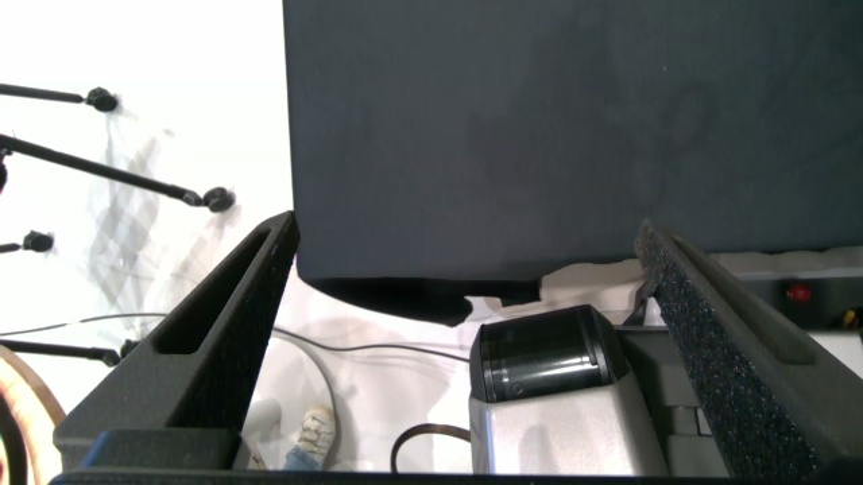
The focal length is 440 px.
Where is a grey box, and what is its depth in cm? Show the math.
Position in the image: (553, 403)
Endpoints: (471, 388), (641, 390)
Span in the image = √((641 - 471)² + (390 - 388)²) = 170 px
Actual span ≈ 9.1 cm
Distance from the camera = focal length × actual span / span in the image = 440 × 9.1 / 170 = 23.6 cm
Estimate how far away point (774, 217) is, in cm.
30.8
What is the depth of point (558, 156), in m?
0.36
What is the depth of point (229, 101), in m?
1.47
